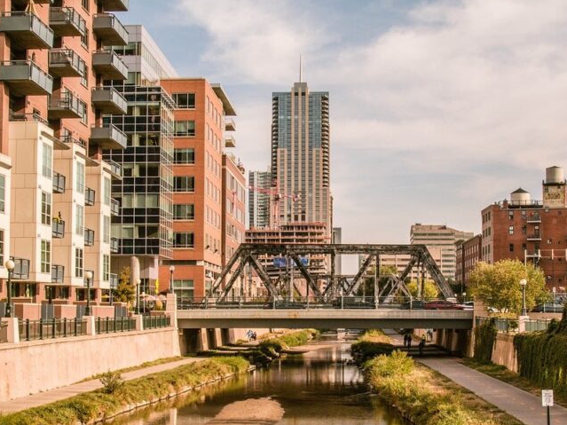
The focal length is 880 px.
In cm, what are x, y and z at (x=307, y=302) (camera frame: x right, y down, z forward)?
(188, 701, 6875)

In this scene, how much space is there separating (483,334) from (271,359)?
20.5 meters

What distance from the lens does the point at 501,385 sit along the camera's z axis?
44.5 metres

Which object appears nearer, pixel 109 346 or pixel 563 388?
pixel 563 388

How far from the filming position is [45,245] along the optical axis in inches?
2158

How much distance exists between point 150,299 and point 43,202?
21691 millimetres

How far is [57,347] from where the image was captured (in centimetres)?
4148

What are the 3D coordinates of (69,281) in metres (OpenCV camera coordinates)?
(-14.26, 4.62, 58.94)

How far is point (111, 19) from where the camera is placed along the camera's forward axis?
6980 centimetres

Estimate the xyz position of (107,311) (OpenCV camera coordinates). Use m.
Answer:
(-12.10, 6.85, 60.79)

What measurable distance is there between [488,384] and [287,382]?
1525 cm

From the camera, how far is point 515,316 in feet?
229

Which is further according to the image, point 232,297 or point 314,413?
point 232,297

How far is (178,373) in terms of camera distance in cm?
4956

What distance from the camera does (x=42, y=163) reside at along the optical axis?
177 feet

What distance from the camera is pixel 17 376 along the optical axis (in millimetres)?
36452

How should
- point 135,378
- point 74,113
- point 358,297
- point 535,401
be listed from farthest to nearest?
point 358,297 → point 74,113 → point 135,378 → point 535,401

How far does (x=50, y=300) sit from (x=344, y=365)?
26178 mm

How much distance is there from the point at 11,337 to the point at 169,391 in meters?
11.1

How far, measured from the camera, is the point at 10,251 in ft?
172

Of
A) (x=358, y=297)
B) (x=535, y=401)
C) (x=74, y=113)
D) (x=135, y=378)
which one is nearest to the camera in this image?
(x=535, y=401)

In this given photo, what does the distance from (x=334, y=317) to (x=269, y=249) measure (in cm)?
1457

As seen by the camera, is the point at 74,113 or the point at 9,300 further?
the point at 74,113
